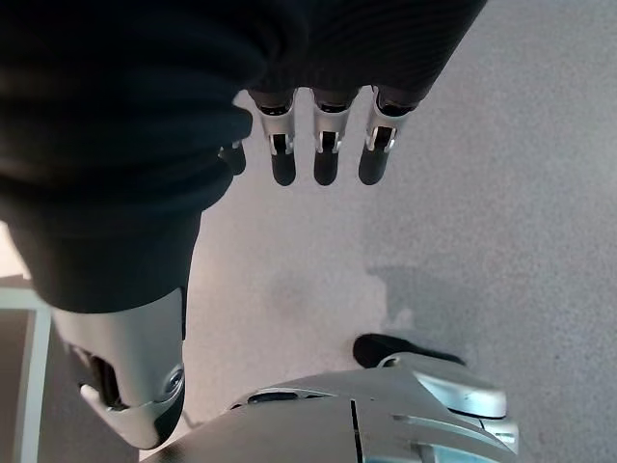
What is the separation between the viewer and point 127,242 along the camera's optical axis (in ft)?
0.236

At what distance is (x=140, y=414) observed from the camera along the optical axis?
121 mm

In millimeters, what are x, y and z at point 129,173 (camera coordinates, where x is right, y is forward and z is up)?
(-33, 61, 15)

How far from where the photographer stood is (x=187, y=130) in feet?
0.206

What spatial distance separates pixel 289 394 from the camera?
188mm

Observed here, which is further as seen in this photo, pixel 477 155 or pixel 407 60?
pixel 477 155

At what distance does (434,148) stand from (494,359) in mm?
413

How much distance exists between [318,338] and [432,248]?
0.937ft

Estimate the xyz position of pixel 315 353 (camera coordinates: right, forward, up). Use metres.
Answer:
(0.042, 0.612, -0.215)

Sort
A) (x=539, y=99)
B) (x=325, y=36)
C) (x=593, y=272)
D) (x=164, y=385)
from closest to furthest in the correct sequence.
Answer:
1. (x=325, y=36)
2. (x=164, y=385)
3. (x=593, y=272)
4. (x=539, y=99)

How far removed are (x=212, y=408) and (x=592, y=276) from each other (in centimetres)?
75.4

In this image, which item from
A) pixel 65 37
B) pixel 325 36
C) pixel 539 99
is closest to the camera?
pixel 65 37

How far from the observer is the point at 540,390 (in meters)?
0.506

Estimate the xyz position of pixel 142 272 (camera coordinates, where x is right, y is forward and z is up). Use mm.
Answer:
(-41, 81, -7)

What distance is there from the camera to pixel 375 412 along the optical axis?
0.169 m

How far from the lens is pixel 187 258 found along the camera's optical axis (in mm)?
88

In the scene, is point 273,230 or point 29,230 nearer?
point 29,230

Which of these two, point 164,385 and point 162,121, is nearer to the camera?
point 162,121

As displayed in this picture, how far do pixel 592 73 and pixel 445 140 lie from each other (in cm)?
28.7

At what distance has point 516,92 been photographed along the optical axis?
60.1 cm

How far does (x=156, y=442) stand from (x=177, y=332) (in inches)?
2.72

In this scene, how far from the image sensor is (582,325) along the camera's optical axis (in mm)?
505

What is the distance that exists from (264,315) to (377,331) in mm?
234
